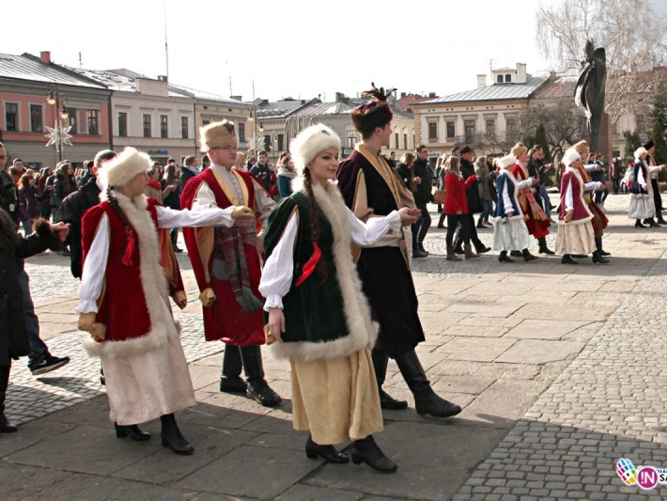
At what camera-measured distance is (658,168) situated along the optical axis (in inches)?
685

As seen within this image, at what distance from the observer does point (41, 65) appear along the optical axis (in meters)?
55.9

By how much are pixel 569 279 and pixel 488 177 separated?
351 inches

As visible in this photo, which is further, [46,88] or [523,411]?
[46,88]

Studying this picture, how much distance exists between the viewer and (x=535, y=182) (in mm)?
14974

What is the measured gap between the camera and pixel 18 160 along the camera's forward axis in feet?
59.1

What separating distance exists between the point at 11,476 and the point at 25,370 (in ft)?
9.05

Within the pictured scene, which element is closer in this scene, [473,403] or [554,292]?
[473,403]

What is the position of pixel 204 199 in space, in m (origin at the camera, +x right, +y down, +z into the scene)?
(-0.88, -0.35, 5.91)

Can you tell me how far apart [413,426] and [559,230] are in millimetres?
8029

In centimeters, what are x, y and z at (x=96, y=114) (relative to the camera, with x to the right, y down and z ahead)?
(-1530, -878, 5587)

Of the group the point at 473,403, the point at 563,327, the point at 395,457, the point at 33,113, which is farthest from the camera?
the point at 33,113

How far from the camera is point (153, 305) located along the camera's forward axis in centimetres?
517

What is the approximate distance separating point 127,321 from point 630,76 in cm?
4631

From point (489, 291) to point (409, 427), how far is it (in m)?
5.39

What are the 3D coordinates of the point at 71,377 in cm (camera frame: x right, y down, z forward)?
(-211, 103, 699)

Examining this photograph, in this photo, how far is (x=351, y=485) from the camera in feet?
14.2

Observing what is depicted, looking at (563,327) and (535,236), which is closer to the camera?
(563,327)

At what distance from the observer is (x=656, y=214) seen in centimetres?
1871

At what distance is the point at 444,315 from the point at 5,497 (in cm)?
532

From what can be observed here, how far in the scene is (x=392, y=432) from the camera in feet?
16.8

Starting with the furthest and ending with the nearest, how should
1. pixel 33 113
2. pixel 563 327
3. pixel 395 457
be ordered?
pixel 33 113
pixel 563 327
pixel 395 457

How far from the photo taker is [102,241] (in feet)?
16.7
